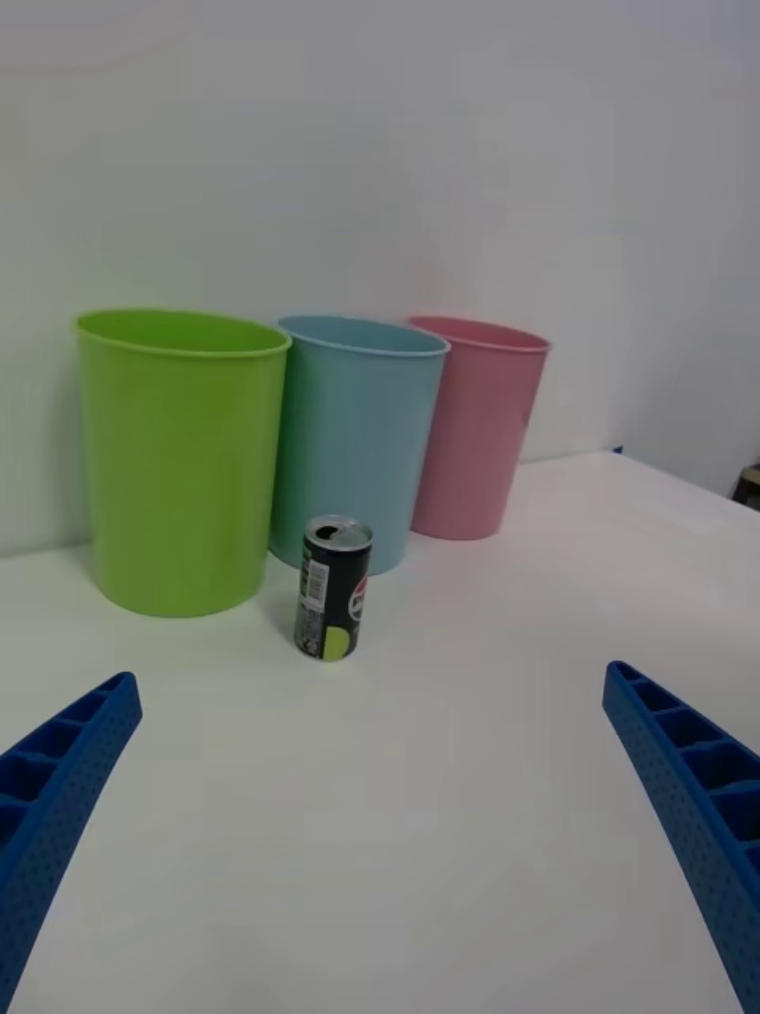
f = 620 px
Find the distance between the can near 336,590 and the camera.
45.9 centimeters from the camera.
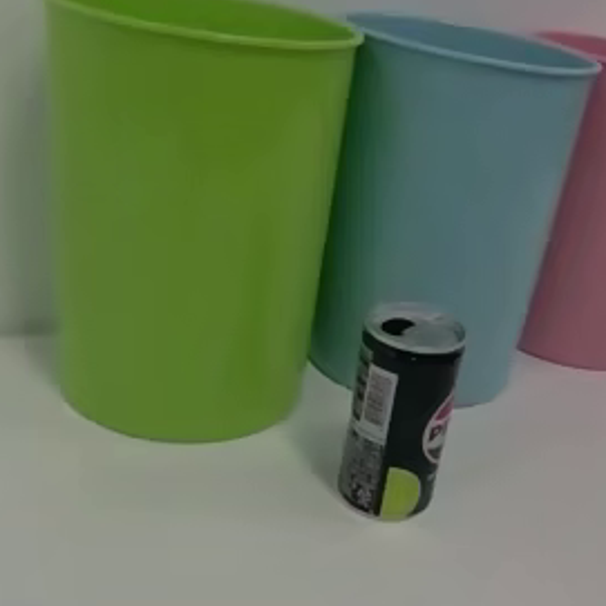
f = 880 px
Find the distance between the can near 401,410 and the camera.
43.2 centimeters from the camera.
